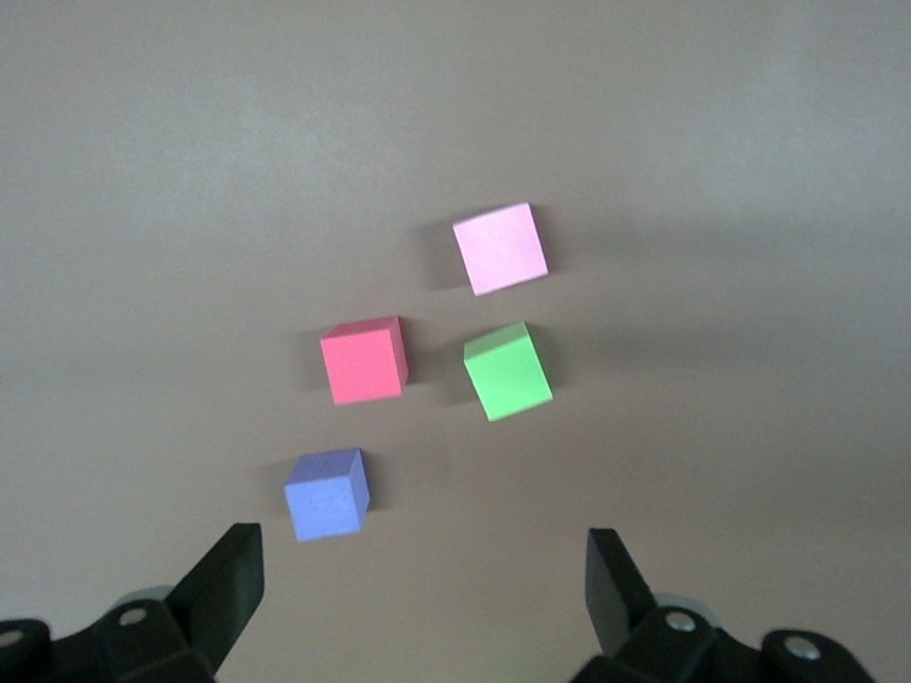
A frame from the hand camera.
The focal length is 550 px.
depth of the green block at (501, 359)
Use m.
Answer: 0.474
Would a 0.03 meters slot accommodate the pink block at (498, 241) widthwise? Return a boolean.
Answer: False
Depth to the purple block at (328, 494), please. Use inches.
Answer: 20.0
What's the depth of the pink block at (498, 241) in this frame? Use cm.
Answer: 44.8
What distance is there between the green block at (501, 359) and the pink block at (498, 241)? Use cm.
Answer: 10.0
